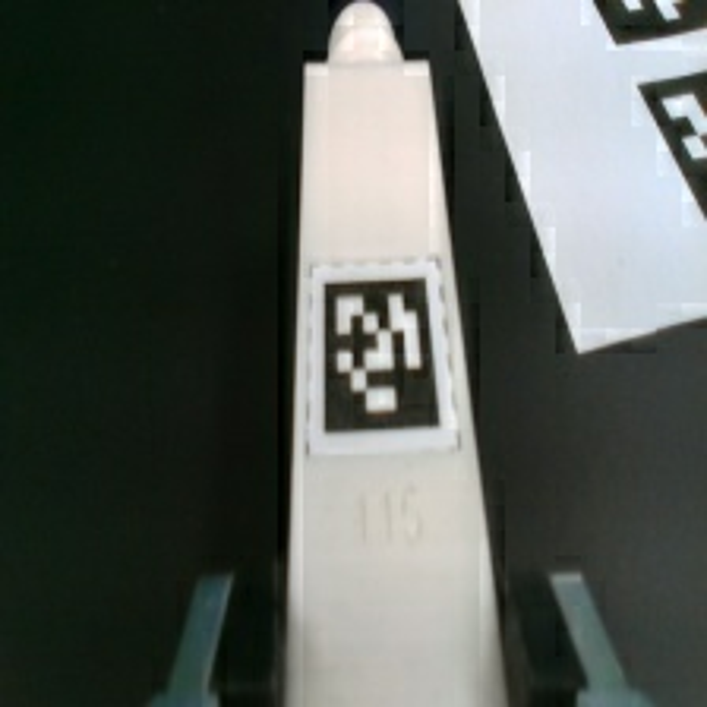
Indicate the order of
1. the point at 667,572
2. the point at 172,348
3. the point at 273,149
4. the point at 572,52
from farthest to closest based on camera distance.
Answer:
1. the point at 572,52
2. the point at 273,149
3. the point at 172,348
4. the point at 667,572

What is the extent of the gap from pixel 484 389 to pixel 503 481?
0.050 feet

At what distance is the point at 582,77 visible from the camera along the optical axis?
178 millimetres

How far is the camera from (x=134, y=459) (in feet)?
0.395

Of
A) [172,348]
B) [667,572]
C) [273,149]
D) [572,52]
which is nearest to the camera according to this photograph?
[667,572]

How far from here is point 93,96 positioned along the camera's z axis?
0.563 ft

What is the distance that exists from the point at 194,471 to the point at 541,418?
0.086 metres

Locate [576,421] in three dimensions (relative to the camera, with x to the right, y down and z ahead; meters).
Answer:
(0.054, 0.010, 0.125)

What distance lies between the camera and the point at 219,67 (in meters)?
0.178

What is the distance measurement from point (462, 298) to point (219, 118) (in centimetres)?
8.9

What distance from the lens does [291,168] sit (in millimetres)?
159

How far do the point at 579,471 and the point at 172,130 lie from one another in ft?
0.446

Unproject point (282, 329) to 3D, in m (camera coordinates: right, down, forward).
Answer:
(-0.021, -0.003, 0.135)

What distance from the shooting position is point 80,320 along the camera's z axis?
0.136 m

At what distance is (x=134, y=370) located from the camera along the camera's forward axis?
13.0 centimetres

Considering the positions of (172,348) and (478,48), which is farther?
(478,48)

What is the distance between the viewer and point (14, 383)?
0.128 meters

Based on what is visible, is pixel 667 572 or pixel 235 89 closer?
pixel 667 572

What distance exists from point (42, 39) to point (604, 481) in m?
0.204

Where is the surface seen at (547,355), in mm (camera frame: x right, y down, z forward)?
(50, 1, 132)

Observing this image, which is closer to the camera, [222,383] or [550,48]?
[222,383]

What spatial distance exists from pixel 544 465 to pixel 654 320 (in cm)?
4.5

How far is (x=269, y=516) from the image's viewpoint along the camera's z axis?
4.53 inches
